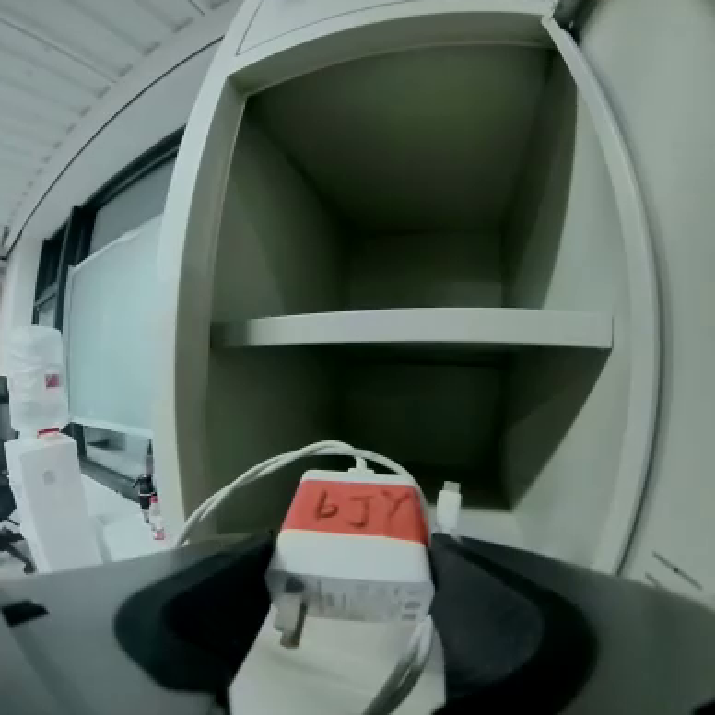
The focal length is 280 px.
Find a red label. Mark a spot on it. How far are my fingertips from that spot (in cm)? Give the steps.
Where the fingertips would meet: at (334, 530), depth ≈ 10.7 cm
Red label: at (323, 505), depth ≈ 10.2 cm
Forward = object depth - fingertip depth = 10.2 - 10.7 = -0.5 cm
Right of the fingertips ≈ -0.4 cm
Down from the fingertips ≈ -1.2 cm
Straight-line distance = √(forward² + right² + down²) = √((-0.5)² + (-0.4)² + (-1.2)²) = 1.4 cm
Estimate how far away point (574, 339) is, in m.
0.139
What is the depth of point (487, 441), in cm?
48.5
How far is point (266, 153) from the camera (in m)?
0.222
